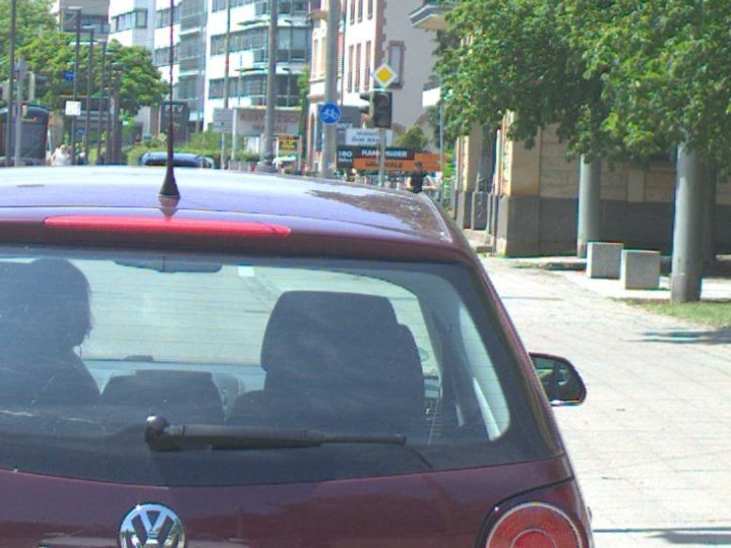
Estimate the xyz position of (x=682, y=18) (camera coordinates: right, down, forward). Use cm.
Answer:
(371, -297, 4091)

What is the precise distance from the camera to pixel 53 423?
5.96 meters

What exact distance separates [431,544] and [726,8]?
3589 centimetres

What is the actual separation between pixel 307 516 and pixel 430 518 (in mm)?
220

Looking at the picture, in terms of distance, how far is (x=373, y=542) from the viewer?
5498 mm

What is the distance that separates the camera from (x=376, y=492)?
18.2ft

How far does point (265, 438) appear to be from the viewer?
22.5 ft

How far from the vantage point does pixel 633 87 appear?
1681 inches

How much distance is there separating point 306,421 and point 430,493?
38cm

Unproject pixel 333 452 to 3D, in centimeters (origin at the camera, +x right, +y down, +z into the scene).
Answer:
(-5, 29, 567)

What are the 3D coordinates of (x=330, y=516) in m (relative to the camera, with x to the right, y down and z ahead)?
(-0.06, 0.39, 5.59)

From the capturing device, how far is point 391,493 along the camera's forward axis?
221 inches

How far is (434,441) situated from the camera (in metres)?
5.68

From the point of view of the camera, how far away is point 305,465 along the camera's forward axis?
18.3ft

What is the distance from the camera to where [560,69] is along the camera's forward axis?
5345 centimetres
